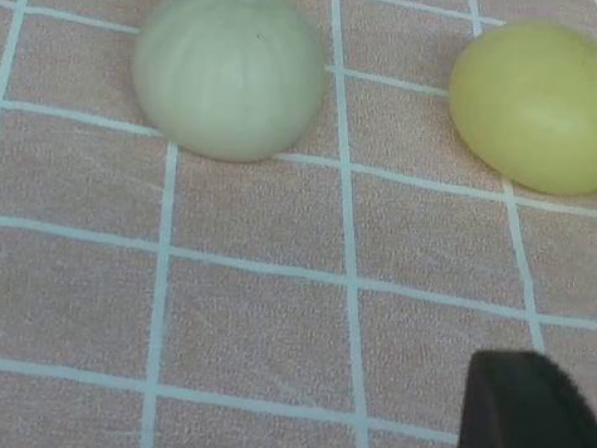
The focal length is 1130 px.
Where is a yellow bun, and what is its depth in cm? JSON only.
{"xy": [549, 107], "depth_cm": 31.3}
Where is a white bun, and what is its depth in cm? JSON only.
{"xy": [230, 69], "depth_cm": 29.2}
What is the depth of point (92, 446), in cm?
24.4
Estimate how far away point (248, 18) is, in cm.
29.4
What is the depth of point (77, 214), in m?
0.29
